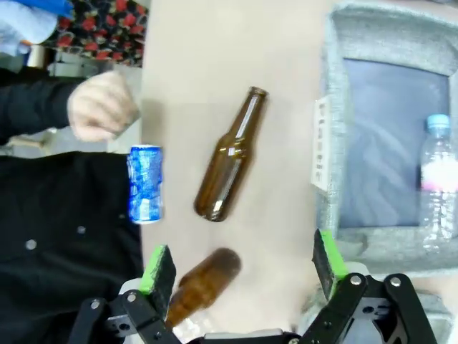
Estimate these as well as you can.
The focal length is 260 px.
Q: teleop here, will the blue can at (144, 183) fit between the pads at 70 millimeters open? Return a boolean.
A: True
Q: Tell me the distance from the viewpoint to the blue can at (144, 183).
A: 397 millimeters.
